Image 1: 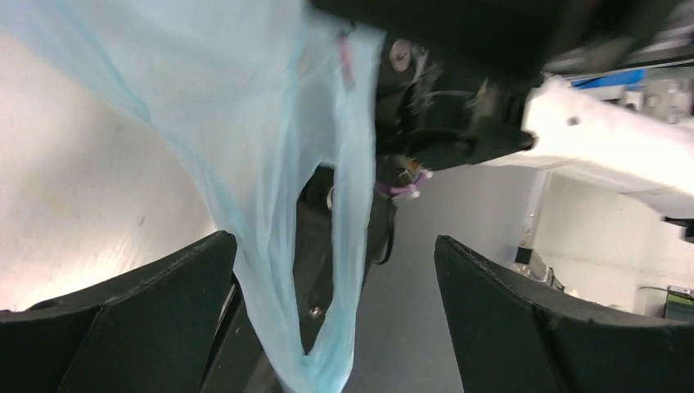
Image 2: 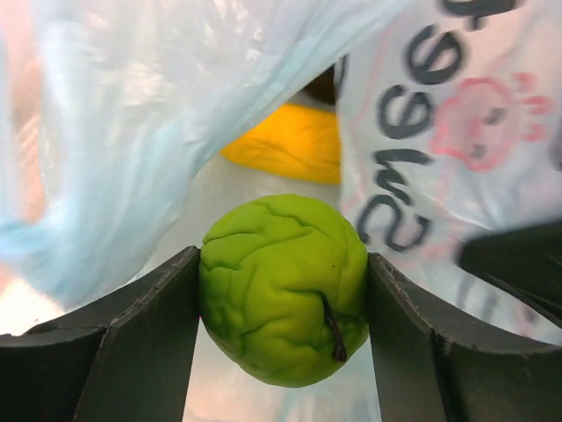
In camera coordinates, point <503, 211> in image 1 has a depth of 0.607 metres.
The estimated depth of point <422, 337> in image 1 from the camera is 0.461 metres.
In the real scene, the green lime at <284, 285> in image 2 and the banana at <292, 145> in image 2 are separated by 0.143 metres, point to point.
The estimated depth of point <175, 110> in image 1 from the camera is 0.224 metres.
